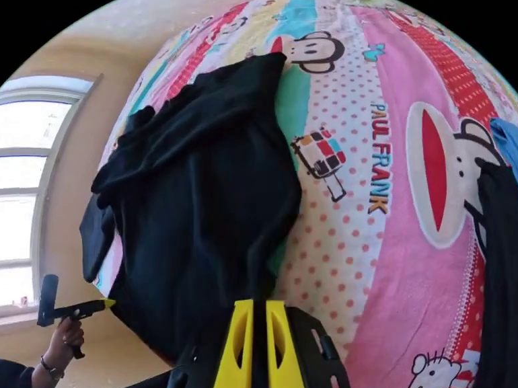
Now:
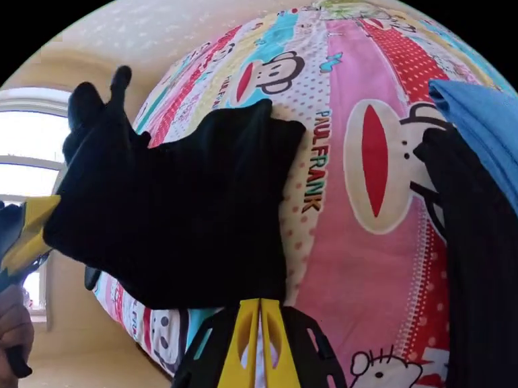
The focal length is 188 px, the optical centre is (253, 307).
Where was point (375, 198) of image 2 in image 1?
[436, 211]
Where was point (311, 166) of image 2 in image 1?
[375, 164]
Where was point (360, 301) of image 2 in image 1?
[422, 308]
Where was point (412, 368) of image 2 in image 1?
[455, 366]
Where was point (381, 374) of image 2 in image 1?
[433, 372]
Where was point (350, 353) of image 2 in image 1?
[412, 355]
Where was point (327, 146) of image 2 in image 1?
[388, 144]
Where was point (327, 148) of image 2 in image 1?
[389, 148]
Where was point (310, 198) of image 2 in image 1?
[376, 199]
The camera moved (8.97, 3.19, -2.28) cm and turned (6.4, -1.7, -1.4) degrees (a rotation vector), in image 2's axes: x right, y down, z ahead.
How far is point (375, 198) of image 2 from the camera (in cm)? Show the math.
Match in image 1: (436, 211)
Lens distortion: too large to triangulate
Depth by eye ≈ 17.3 cm
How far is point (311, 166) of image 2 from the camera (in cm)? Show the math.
Match in image 1: (375, 164)
Lens distortion: too large to triangulate
Depth by eye ≈ 21.4 cm
